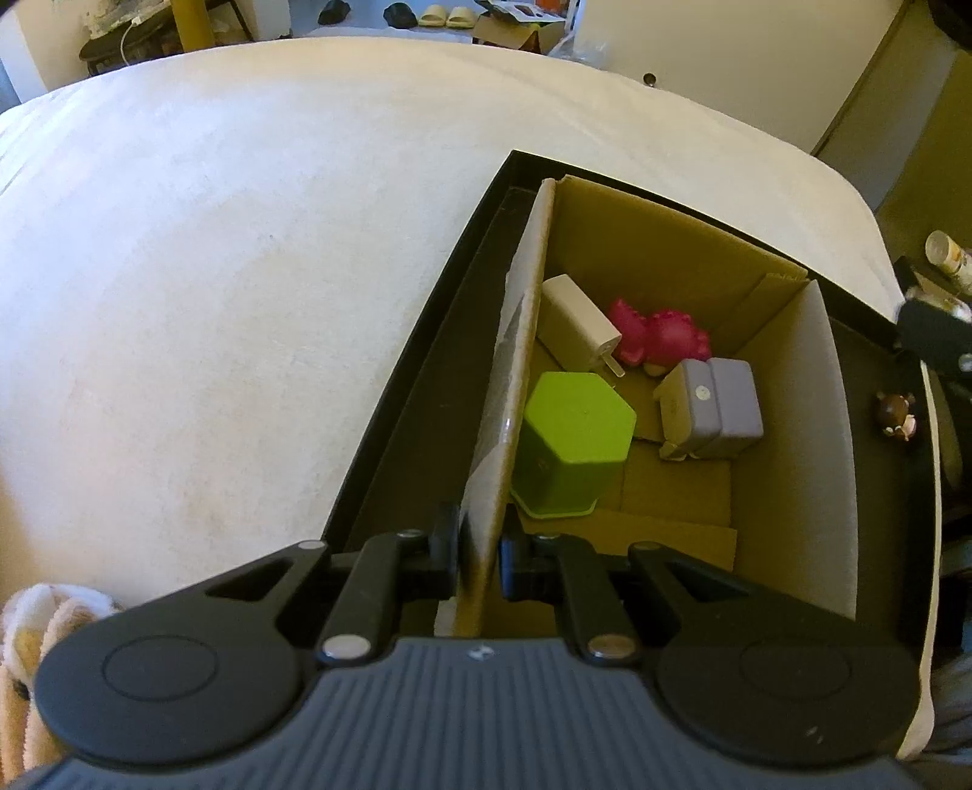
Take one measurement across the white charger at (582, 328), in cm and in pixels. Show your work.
Real size ≈ 3.4 cm
Edge pixels: (551, 356), (602, 312)
Apparent size = √((602 - 551)² + (356 - 312)²) = 67 px
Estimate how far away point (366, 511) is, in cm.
21.4
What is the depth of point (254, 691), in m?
0.04
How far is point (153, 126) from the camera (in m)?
0.33
